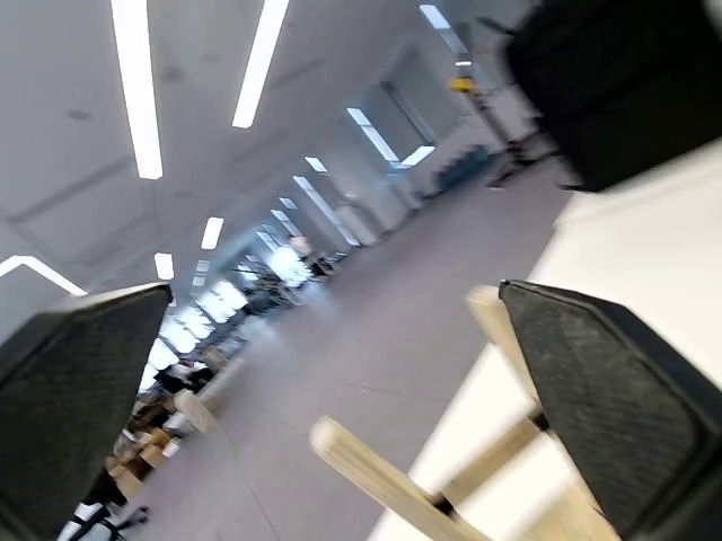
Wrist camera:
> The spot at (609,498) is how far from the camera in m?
About 0.063 metres.
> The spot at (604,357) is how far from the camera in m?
About 0.062 metres.
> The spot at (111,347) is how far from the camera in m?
About 0.070 metres.
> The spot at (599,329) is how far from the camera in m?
About 0.063 metres.
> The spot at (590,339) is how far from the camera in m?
About 0.065 metres.
